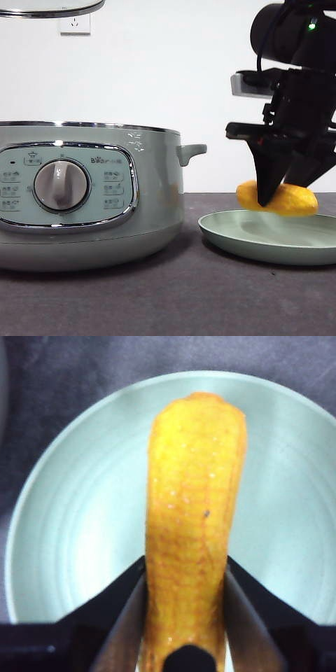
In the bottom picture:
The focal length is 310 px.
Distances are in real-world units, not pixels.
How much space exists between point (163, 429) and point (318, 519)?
12.0 centimetres

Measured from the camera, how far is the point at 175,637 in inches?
4.10

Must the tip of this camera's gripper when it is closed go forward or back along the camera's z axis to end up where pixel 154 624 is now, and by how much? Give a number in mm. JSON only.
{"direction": "back", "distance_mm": 25}

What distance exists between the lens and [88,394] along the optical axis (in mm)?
199

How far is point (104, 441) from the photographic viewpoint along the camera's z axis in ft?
0.593

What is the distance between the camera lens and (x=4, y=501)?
200mm

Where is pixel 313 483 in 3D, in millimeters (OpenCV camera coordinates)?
(83, -12, 177)

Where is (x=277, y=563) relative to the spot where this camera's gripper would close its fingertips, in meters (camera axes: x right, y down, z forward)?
(0.056, 0.009, 0.048)

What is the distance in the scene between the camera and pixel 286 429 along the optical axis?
0.174 metres

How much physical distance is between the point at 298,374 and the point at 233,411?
0.112 m

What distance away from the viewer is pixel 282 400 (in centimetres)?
16.6

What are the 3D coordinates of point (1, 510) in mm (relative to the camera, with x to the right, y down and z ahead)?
(-102, 4, 200)

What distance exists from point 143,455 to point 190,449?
0.091 metres

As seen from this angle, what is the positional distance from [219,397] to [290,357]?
0.113 m

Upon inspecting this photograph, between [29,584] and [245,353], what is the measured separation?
184 mm

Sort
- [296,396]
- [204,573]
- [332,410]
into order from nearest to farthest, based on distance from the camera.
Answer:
[204,573] → [296,396] → [332,410]

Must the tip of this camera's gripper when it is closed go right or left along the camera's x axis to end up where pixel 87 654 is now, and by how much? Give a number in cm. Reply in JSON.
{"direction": "left", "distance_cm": 2.4}

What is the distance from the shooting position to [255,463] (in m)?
0.183

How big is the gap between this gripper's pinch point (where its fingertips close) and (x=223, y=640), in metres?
0.034

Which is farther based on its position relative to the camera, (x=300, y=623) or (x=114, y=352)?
(x=114, y=352)

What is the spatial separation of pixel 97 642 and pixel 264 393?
147mm

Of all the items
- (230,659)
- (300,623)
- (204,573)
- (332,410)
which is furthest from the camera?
(332,410)

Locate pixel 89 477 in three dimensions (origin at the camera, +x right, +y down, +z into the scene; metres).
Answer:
(-0.046, -0.016, 0.186)

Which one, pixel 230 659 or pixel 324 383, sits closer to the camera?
pixel 230 659

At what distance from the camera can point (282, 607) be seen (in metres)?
0.089

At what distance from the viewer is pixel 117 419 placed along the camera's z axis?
0.579 feet
